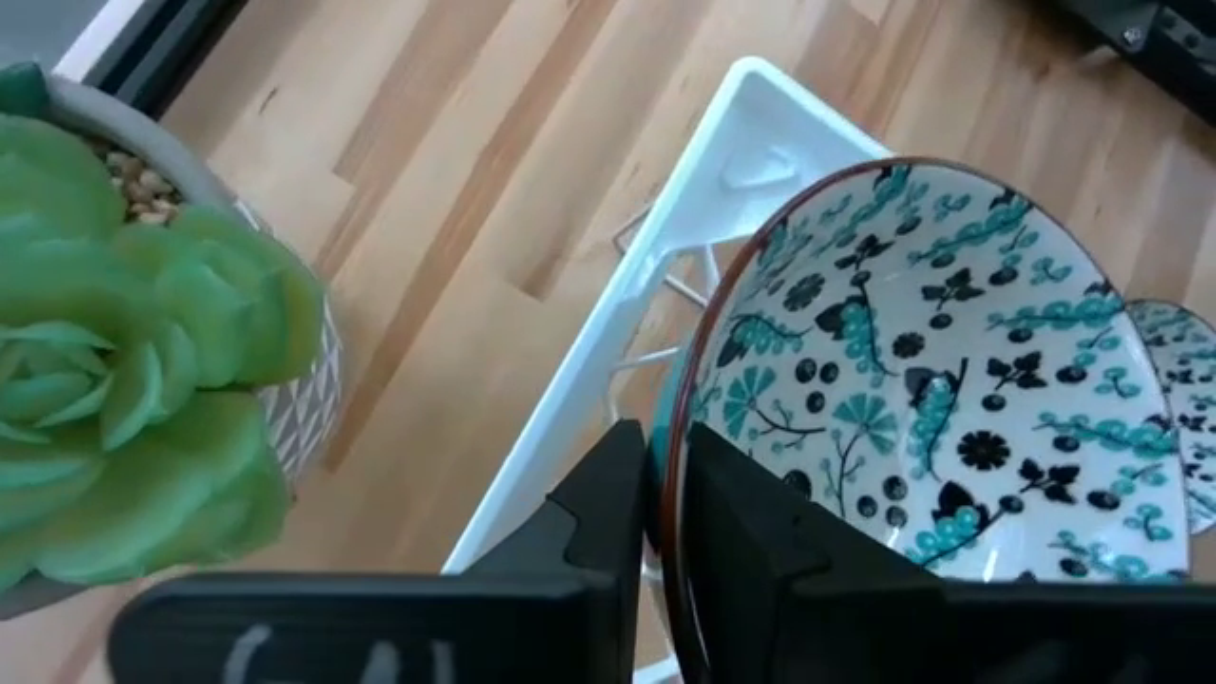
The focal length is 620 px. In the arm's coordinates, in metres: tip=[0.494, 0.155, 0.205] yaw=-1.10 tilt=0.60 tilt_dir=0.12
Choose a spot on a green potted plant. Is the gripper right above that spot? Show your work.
Green potted plant: at (171, 341)
Going straight down, the gripper lands at: (543, 471)
Offset right in the picture ~ -0.095 m
Offset up in the picture ~ 0.023 m
Picture right, in the arm's axes = (cos(yaw), sin(yaw)) = (cos(-1.10), sin(-1.10)) = (0.454, -0.891)
Picture up, in the arm's axes = (-sin(yaw), cos(yaw)) = (0.891, 0.454)
Move = offset right * picture right + offset up * picture up = -0.095 * (0.454, -0.891) + 0.023 * (0.891, 0.454) = (-0.023, 0.095) m
Target = tip + move = (0.494, 0.155) + (-0.023, 0.095) = (0.471, 0.250) m
Distance to move = sqrt((-0.023)**2 + 0.095**2) = 0.098 m
Lined up (within 0.02 m)? 0.098 >= 0.02, so no
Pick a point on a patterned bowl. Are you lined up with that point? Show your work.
Patterned bowl: at (918, 369)
Going straight down, the gripper lands at: (543, 471)
Offset right in the picture ~ 0.075 m
Offset up in the picture ~ 0.022 m
Picture right, in the arm's axes = (cos(yaw), sin(yaw)) = (cos(-1.10), sin(-1.10)) = (0.454, -0.891)
Picture up, in the arm's axes = (-sin(yaw), cos(yaw)) = (0.891, 0.454)
Move = offset right * picture right + offset up * picture up = 0.075 * (0.454, -0.891) + 0.022 * (0.891, 0.454) = (0.054, -0.057) m
Target = tip + move = (0.494, 0.155) + (0.054, -0.057) = (0.548, 0.098) m
Distance to move = sqrt(0.054**2 + (-0.057)**2) = 0.079 m
Lined up (within 0.02 m)? 0.079 >= 0.02, so no
